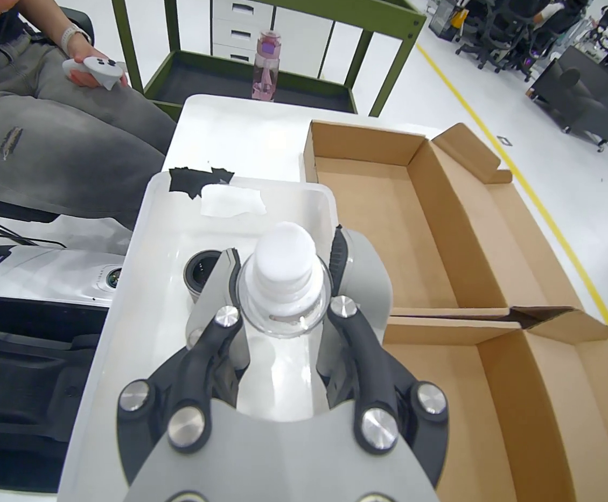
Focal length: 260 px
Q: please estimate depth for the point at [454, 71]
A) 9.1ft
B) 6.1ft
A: A
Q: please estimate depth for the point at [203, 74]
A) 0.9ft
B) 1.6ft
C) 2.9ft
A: C
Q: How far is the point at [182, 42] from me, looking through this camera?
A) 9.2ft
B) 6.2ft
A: B
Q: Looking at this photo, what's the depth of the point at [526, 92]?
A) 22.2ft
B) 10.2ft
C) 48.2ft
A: B
